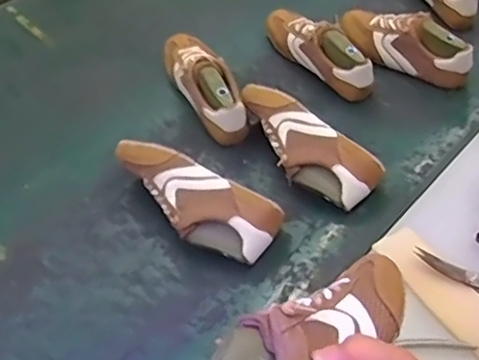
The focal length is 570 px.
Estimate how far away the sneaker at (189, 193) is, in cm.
74.2
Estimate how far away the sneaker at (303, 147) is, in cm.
81.0
